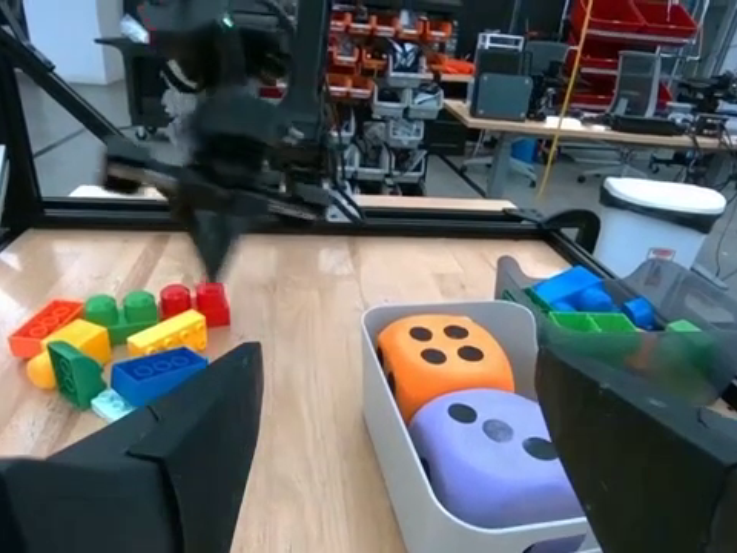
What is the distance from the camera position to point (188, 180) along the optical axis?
368mm

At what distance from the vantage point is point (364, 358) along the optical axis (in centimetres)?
36.0

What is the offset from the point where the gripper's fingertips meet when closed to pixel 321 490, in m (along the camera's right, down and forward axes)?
(-0.039, 0.121, 0.212)

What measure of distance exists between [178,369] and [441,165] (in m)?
3.71

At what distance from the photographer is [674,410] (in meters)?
0.07

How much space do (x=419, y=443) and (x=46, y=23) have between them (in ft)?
18.03

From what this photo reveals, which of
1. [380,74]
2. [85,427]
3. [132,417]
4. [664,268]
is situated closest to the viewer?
[132,417]

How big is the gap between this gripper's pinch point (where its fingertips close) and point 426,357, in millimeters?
216

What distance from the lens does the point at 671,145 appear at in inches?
93.01

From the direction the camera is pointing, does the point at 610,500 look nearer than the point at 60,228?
Yes

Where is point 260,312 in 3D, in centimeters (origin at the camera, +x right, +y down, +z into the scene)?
(-11.2, 3.7, 50.8)

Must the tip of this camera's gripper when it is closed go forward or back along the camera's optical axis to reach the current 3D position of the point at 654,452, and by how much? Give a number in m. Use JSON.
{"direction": "back", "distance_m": 0.039}

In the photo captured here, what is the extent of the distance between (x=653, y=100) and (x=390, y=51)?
239.3 cm

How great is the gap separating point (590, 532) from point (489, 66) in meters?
2.40

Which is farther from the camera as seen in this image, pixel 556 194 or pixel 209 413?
pixel 556 194

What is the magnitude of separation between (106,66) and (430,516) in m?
5.31

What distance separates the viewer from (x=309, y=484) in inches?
12.79

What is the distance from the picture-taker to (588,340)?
37.5 centimetres

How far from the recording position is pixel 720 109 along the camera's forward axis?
2799mm

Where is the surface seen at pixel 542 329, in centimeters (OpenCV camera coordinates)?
(13.4, 4.1, 38.5)

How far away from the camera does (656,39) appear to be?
4677mm

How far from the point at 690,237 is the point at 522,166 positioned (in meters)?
1.93

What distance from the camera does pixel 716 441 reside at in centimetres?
6.4

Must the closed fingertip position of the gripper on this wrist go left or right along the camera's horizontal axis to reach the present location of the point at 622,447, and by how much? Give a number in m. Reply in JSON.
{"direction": "right", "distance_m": 0.032}

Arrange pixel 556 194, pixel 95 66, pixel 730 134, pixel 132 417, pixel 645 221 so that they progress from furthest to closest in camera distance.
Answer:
pixel 95 66 > pixel 556 194 > pixel 730 134 > pixel 645 221 > pixel 132 417

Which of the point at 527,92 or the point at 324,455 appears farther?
the point at 527,92

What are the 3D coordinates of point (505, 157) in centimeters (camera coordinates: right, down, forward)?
(75.1, -65.3, 273.9)
